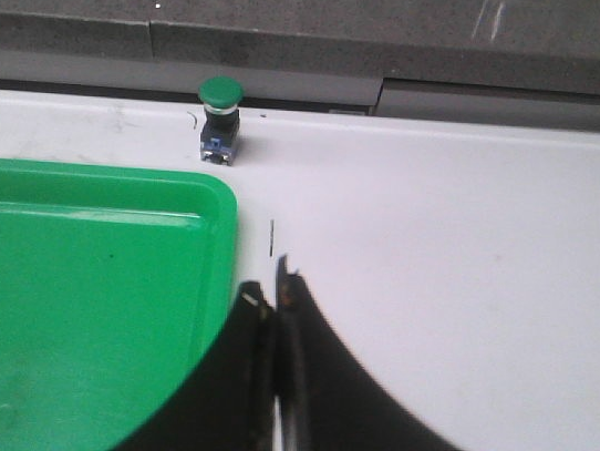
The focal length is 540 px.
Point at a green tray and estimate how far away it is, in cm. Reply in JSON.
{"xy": [73, 284], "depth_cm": 40.6}
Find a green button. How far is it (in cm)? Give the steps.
Position in the image: (220, 91)
Opposite edges: (199, 92), (242, 92)
Apparent span = 242 - 199 = 43 px
Actual span ~ 3.6 cm
Depth = focal length * actual span / apparent span = 540 * 3.6 / 43 = 45.2 cm
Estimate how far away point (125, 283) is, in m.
0.410
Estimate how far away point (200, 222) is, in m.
0.453
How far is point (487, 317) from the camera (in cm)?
41.4
